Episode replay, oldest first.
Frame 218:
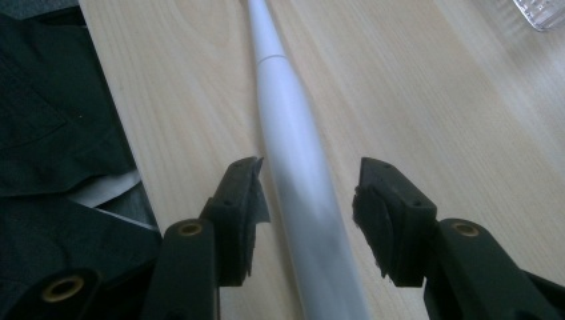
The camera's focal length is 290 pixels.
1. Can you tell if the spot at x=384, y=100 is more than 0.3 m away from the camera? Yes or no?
No
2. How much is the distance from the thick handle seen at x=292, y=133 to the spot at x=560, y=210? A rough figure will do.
Approximately 0.15 m
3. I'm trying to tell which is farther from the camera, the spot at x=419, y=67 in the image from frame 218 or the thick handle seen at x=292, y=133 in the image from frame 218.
The spot at x=419, y=67 in the image from frame 218
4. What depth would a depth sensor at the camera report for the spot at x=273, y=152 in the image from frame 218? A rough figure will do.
Approximately 0.11 m
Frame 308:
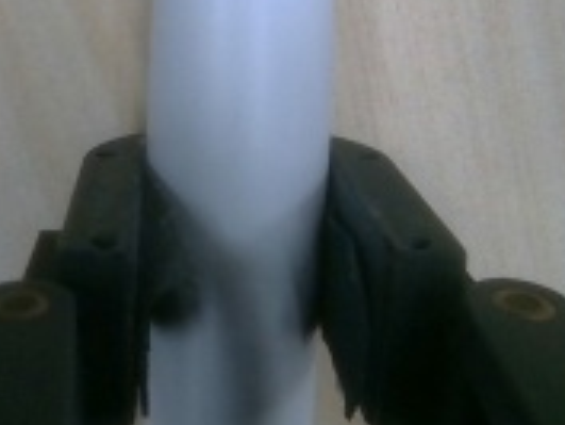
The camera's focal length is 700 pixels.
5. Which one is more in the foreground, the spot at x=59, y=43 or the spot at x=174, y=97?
The spot at x=174, y=97
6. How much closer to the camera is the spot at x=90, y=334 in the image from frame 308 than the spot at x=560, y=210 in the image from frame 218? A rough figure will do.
0.07 m
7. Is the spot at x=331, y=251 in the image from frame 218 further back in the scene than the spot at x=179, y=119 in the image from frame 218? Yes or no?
No
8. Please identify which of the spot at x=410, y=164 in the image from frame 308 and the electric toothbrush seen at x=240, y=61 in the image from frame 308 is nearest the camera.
The electric toothbrush seen at x=240, y=61 in the image from frame 308
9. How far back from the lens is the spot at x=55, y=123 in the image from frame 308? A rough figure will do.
Approximately 0.12 m
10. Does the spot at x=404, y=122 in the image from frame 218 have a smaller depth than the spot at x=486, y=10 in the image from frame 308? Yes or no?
No
